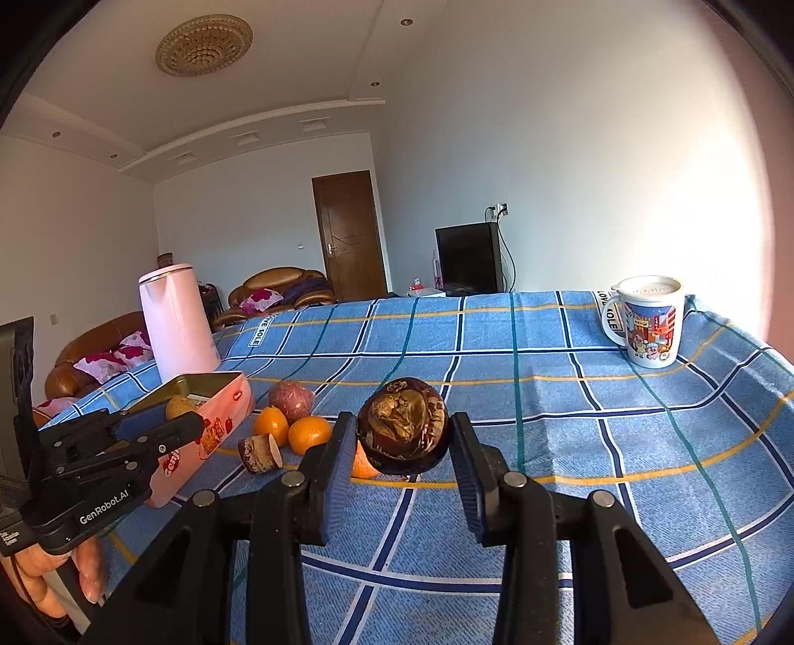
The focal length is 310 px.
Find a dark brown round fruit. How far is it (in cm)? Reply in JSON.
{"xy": [403, 421], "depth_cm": 10.4}
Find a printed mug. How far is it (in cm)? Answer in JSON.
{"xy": [649, 301], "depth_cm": 25.1}
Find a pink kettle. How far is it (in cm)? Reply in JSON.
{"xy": [183, 346], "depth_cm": 45.1}
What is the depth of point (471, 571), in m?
0.125
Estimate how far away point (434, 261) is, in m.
2.765
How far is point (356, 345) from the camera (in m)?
0.471
